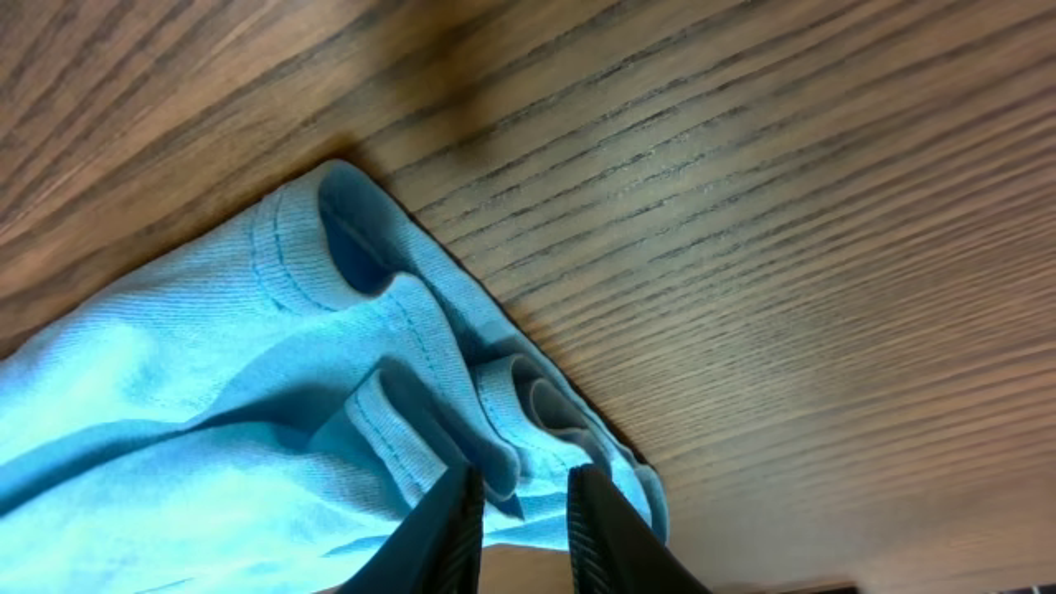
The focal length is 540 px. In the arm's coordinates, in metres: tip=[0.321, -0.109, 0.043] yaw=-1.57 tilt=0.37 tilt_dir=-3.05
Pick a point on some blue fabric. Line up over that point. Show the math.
Blue fabric: pixel (248, 405)
Spot straight below the gripper: (516, 294)
Error right in the image ≈ -0.069 m
Error up in the image ≈ -0.025 m
Image right, in the arm's axes = (cos(yaw), sin(yaw)) = (cos(-1.57), sin(-1.57)) = (0.001, -1.000)
Image up, in the arm's axes = (-sin(yaw), cos(yaw)) = (1.000, 0.001)
Move = error right × image right + error up × image up = -0.069 × (0.001, -1.000) + (-0.025) × (1.000, 0.001) = (-0.025, 0.069) m
Goal = tip + move = (0.321, -0.109) + (-0.025, 0.069) = (0.296, -0.040) m
Length of the move = √((-0.025)² + 0.069²) = 0.073 m
Lined up already (within 0.02 m)? 0.073 ≥ 0.02, so no
